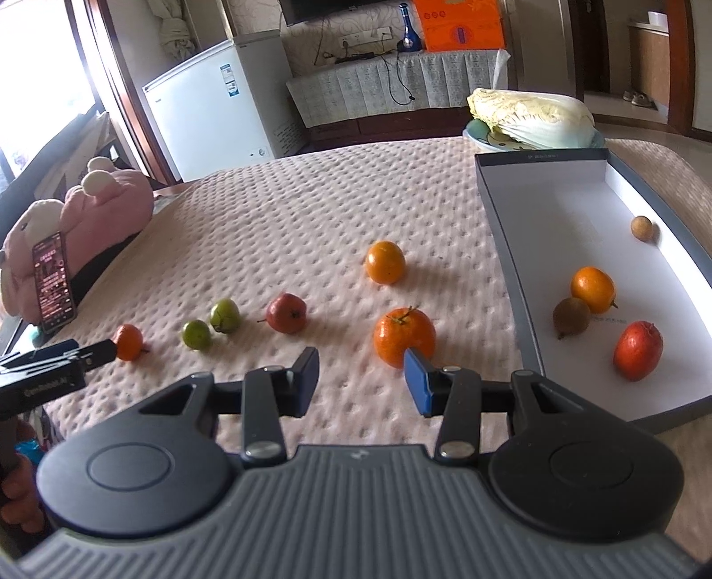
distance between the red fruit at (637, 350) and the cabbage at (532, 118): 33 centimeters
the brown kiwi at (571, 316) camera distance: 18 centimeters
farther object (the cabbage at (532, 118) | the small brown fruit at (642, 228)): The cabbage
